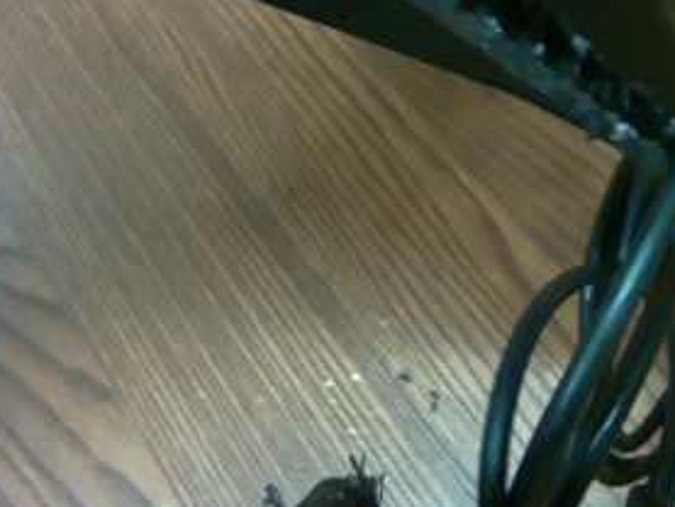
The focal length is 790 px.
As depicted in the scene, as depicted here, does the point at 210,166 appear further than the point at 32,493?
Yes

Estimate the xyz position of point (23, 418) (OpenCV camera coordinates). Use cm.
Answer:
(-12.1, 6.5, 34.8)

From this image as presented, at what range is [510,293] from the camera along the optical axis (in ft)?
0.967

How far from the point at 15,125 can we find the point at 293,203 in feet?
0.490

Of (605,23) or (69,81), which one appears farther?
(69,81)

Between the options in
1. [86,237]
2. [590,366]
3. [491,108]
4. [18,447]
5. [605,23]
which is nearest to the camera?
[605,23]

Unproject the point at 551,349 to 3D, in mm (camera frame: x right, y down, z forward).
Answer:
(79, 35, 283)

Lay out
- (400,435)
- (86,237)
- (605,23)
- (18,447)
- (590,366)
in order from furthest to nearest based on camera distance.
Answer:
(86,237), (18,447), (400,435), (590,366), (605,23)

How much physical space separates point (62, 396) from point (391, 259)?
0.142 m

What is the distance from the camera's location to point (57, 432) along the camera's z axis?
1.117 ft

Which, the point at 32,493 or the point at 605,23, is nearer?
the point at 605,23

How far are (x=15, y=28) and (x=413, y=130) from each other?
0.715 ft

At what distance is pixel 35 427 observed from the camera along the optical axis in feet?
1.131

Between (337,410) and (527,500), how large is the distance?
196 mm

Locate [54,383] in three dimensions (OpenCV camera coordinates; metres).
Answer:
(-0.110, 0.052, 0.349)

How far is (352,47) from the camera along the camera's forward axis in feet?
1.170

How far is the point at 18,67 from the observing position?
0.417 metres

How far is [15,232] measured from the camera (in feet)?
1.253

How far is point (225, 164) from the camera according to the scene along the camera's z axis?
0.358 m

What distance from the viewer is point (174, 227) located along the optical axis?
0.355m

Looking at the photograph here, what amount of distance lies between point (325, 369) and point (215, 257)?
0.230ft

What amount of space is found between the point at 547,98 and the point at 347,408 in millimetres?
224

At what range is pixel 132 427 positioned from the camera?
330 millimetres
